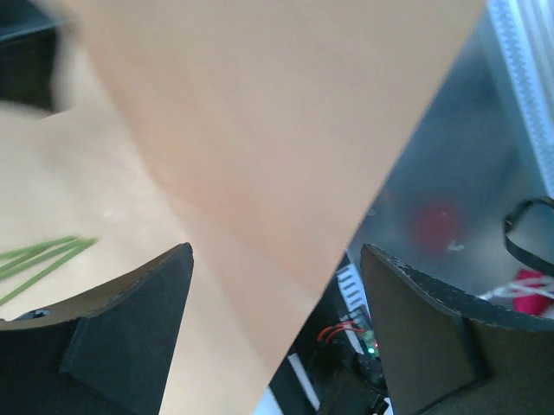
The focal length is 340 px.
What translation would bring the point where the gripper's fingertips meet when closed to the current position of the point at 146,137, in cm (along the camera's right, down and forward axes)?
(-14.0, -9.9, 21.5)

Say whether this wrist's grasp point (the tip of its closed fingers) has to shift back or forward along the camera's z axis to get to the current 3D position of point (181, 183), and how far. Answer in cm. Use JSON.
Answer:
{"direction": "forward", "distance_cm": 23.5}

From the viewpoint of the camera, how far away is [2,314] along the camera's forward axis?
1.145 feet

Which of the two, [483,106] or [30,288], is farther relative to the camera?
[483,106]

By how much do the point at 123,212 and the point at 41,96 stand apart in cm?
20.4

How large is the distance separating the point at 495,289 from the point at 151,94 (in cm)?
54.6

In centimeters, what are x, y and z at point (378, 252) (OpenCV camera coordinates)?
(3.8, 1.5, 12.9)

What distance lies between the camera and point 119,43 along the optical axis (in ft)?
1.165

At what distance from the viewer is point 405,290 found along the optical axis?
3.83 inches

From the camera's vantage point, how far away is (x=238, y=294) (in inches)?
16.11

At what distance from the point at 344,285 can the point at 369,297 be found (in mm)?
313

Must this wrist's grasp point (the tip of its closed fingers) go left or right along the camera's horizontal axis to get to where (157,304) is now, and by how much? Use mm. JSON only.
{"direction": "left", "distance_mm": 37}

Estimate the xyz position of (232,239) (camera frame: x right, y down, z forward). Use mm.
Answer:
(-54, 31, 403)

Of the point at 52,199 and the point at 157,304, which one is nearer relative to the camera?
the point at 157,304

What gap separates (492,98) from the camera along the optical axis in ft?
1.593

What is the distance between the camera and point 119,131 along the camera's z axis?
365 mm

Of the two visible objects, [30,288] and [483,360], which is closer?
[483,360]

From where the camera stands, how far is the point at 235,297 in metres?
0.409

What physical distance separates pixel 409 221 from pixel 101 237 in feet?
1.264

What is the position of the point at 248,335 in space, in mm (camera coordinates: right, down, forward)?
(-37, 151, 415)

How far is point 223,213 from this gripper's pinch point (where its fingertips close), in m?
0.257

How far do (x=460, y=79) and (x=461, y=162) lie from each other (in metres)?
0.115

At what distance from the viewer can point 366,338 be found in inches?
17.86

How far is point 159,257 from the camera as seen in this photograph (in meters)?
0.122

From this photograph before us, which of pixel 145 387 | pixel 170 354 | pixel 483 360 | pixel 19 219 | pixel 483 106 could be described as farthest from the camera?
pixel 483 106

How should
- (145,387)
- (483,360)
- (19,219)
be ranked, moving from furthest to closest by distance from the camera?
(19,219), (145,387), (483,360)

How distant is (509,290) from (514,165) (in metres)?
0.190
